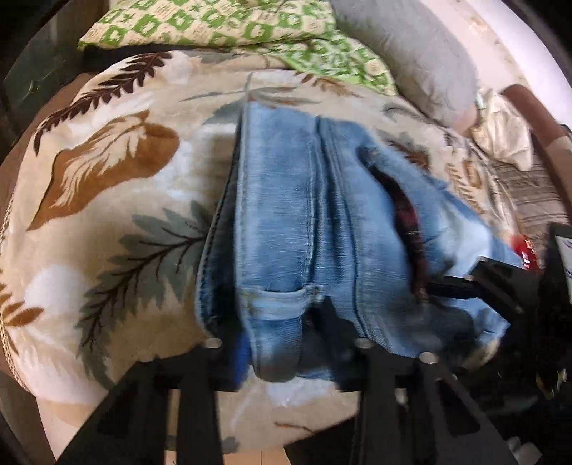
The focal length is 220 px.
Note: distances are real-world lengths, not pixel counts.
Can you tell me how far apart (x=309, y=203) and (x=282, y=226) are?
2.1 centimetres

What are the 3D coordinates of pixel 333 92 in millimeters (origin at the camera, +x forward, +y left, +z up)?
(291, -79, 254)

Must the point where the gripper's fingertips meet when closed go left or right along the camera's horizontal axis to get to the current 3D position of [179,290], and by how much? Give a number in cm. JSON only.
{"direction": "left", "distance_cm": 6.3}

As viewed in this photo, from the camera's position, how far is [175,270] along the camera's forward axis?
0.399ft

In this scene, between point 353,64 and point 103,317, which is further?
point 353,64

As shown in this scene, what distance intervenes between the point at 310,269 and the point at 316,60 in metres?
0.389

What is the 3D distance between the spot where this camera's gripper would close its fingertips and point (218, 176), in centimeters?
10.8

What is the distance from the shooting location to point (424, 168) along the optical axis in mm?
290

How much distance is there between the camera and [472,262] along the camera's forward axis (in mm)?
170

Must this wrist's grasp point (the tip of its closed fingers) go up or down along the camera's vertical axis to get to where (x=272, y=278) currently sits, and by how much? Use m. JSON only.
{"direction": "up", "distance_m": 0.022}

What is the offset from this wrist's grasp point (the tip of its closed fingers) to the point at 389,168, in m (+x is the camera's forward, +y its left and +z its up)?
(0.007, -0.074, 0.090)

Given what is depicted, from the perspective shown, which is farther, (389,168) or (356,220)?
(389,168)

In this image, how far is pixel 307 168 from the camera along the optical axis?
114mm

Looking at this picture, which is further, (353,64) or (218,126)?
(353,64)

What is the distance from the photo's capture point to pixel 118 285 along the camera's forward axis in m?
0.107

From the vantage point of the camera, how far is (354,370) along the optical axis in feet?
0.225

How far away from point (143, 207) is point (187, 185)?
0.123 feet

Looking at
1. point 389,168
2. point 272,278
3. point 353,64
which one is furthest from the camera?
point 353,64

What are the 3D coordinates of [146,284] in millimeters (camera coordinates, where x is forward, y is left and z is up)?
(114, 84, -23)

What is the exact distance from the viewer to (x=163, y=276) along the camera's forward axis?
118 mm

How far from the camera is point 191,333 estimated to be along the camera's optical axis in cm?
11.6

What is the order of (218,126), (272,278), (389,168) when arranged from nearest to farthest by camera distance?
(272,278) < (389,168) < (218,126)

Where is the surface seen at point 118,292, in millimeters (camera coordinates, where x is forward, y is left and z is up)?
(107, 104, -28)

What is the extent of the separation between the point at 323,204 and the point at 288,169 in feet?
0.085

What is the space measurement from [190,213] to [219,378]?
0.364 feet

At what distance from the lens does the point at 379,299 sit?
11.5 cm

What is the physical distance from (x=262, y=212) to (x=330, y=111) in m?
0.244
